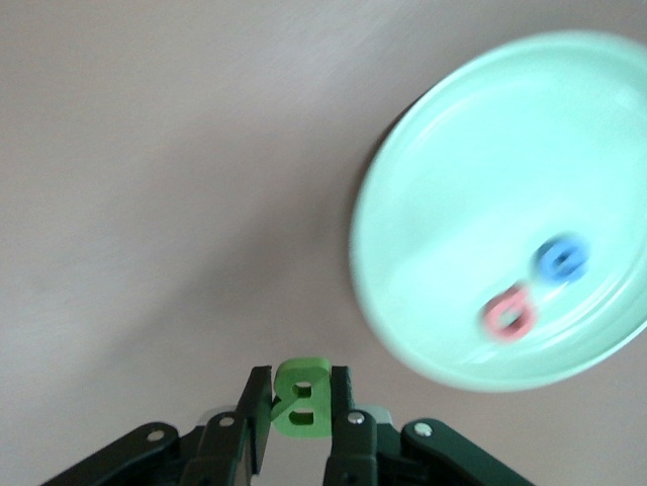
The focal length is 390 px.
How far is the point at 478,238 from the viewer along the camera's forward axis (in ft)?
0.780

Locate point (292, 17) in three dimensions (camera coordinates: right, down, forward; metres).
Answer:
(-0.017, -0.114, 0.196)

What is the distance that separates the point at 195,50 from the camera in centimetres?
19.8

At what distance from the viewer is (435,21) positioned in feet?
0.658

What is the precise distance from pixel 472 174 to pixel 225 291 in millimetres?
162

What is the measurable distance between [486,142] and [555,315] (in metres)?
0.125

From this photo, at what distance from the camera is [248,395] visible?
0.135 m

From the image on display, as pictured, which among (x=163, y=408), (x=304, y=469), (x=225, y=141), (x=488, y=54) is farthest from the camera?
(x=304, y=469)

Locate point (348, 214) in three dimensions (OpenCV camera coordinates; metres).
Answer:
(0.013, -0.018, 0.230)

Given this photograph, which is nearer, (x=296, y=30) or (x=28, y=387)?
(x=296, y=30)

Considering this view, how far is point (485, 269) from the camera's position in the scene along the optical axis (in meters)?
0.244

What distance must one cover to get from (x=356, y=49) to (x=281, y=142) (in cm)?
6.2

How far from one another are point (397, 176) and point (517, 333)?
0.432 feet

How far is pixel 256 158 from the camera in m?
0.217

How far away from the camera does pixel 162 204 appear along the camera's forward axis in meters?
0.221

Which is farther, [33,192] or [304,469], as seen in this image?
[304,469]

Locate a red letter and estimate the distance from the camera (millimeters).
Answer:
[509,313], 250 millimeters

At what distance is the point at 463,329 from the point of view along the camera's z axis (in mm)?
253
